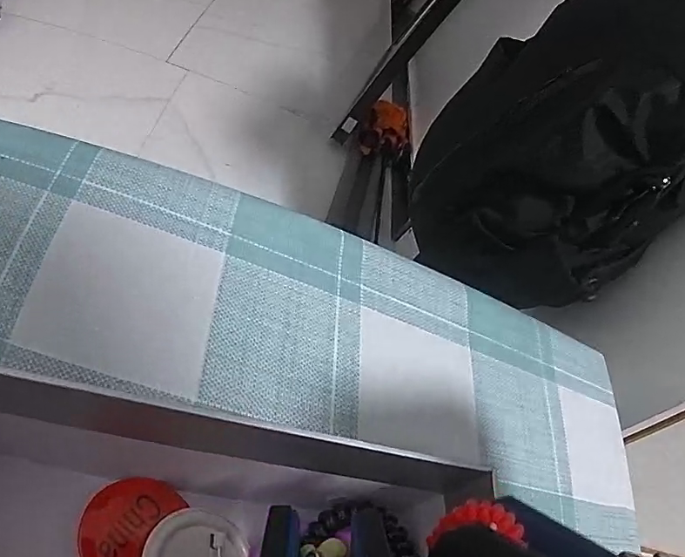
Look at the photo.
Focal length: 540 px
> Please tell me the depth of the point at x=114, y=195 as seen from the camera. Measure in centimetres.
22.3 centimetres.
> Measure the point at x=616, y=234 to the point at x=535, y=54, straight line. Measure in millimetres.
That's roughly 199 millimetres.
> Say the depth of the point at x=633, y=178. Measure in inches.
About 15.1 inches.
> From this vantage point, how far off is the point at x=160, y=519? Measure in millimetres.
Maybe 148 millimetres.
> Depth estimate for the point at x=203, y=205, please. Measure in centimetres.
Roughly 24.8 centimetres.
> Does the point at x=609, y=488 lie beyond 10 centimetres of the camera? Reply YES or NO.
YES
